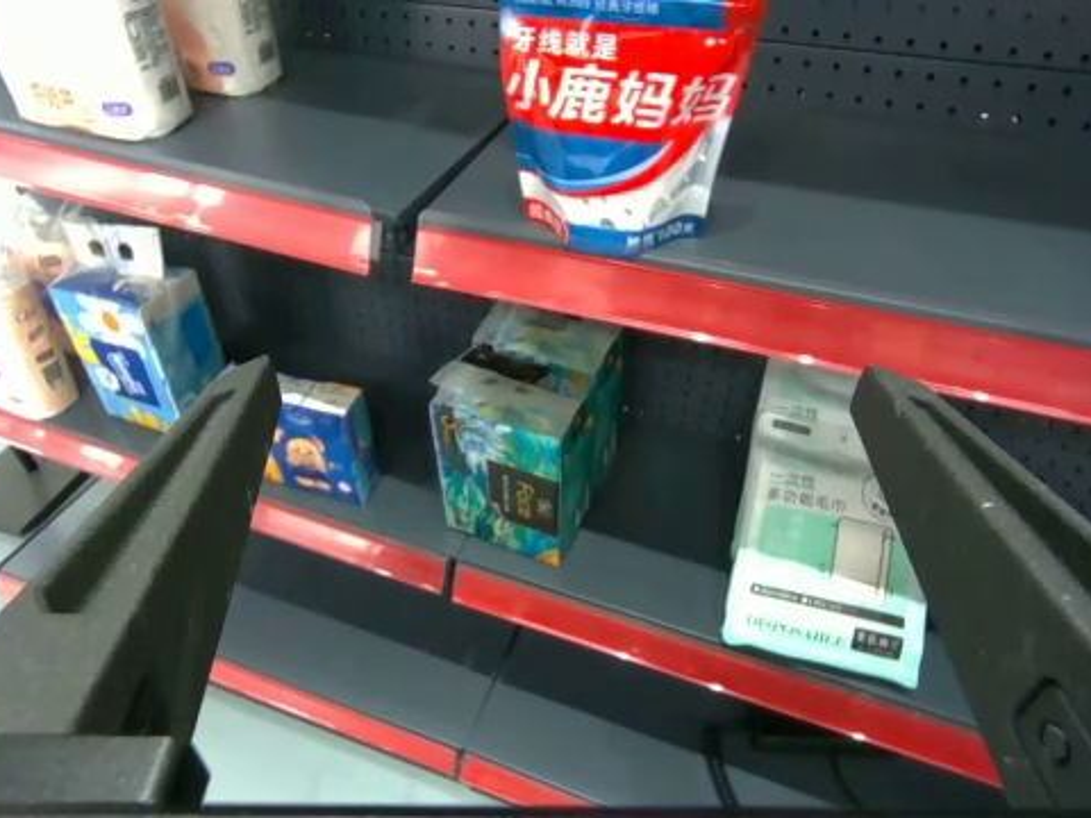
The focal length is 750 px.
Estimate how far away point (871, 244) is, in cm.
48.5
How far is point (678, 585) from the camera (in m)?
0.754
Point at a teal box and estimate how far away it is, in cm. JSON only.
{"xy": [135, 316], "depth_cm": 76.0}
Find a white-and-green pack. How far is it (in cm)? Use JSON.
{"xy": [826, 601], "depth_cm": 68.6}
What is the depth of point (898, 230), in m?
0.501
